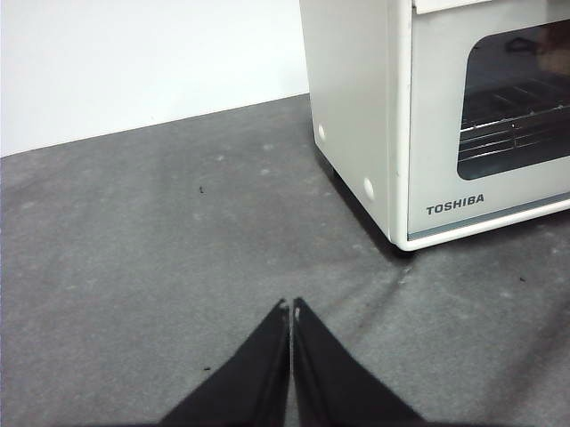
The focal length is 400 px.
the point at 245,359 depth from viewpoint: 8.3 centimeters
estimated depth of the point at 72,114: 64.8 centimeters
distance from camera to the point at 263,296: 30.3 centimeters
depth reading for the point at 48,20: 57.7 centimeters
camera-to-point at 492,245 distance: 31.4 centimeters
